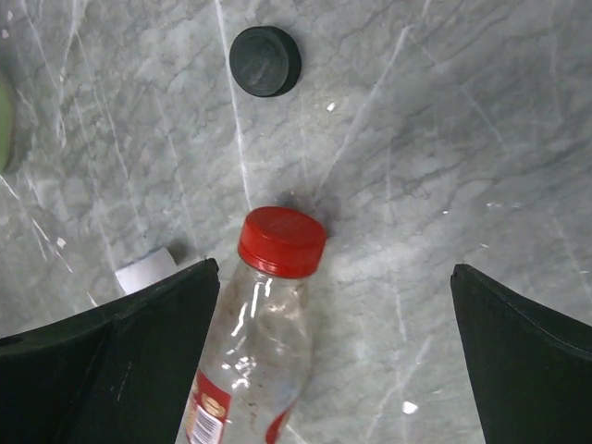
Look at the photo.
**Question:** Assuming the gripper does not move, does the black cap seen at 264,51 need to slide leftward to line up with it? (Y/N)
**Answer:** N

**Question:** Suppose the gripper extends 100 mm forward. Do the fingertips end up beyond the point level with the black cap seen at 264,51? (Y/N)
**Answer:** Y

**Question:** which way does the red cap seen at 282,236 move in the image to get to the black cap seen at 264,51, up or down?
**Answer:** Up

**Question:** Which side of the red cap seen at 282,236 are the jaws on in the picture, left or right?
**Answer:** Right

